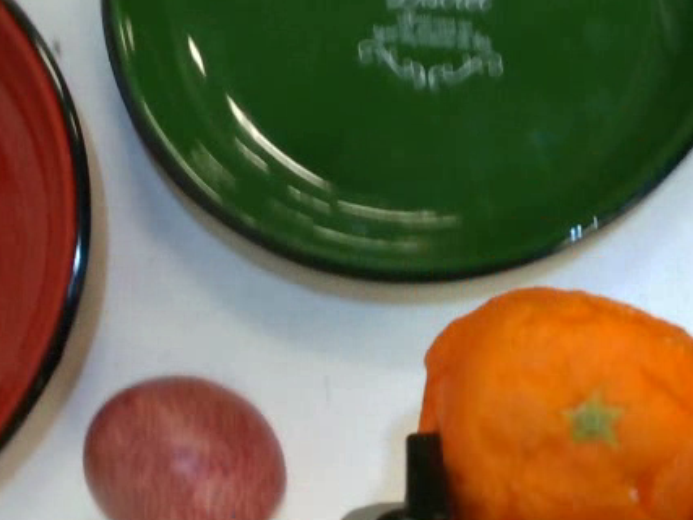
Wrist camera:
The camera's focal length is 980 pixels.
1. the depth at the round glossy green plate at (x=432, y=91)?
Somewhere near 36.4 cm.
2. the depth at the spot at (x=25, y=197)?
Somewhere near 37.7 cm.
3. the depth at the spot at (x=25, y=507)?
Somewhere near 36.1 cm.
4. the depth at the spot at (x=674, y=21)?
Somewhere near 35.4 cm.
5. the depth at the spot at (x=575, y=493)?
Somewhere near 15.0 cm.
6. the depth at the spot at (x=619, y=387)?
Somewhere near 15.4 cm.
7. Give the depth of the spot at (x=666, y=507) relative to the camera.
I'd say 14.9 cm.
